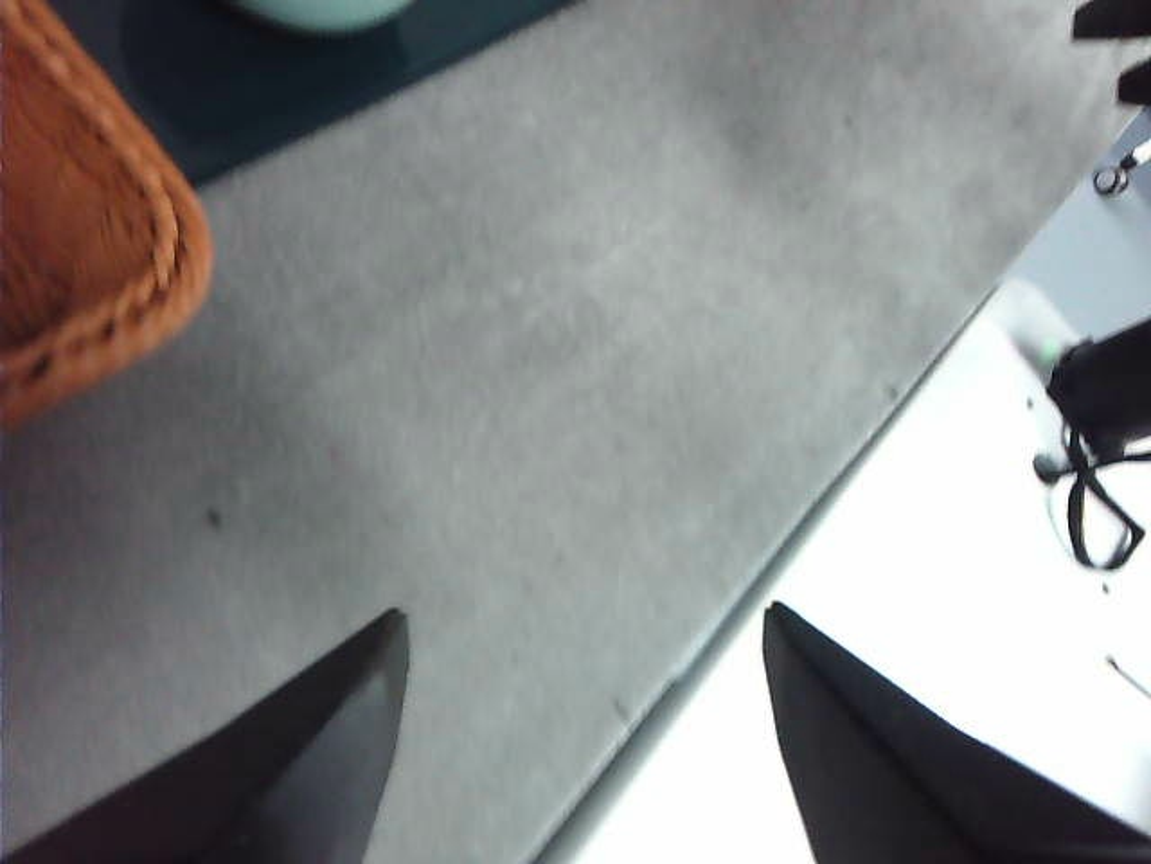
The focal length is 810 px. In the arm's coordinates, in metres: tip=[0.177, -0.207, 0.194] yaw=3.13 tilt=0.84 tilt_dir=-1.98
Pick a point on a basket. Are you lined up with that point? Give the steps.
Basket: pixel (105, 243)
Going straight down, the gripper lands at: (390, 712)
Error right in the picture ≈ -0.101 m
Error up in the picture ≈ 0.124 m
Picture right, in the arm's axes = (cos(yaw), sin(yaw)) = (cos(3.13), sin(3.13)) = (-1.000, 0.012)
Picture up, in the arm's axes = (-sin(yaw), cos(yaw)) = (-0.012, -1.000)
Move = error right × picture right + error up × picture up = -0.101 × (-1.000, 0.012) + 0.124 × (-0.012, -1.000) = (0.100, -0.125) m
Target = tip + move = (0.177, -0.207) + (0.100, -0.125) = (0.277, -0.332) m
Length of the move = √(0.100² + (-0.125)²) = 0.160 m
Lined up (within 0.02 m)? 0.160 ≥ 0.02, so no
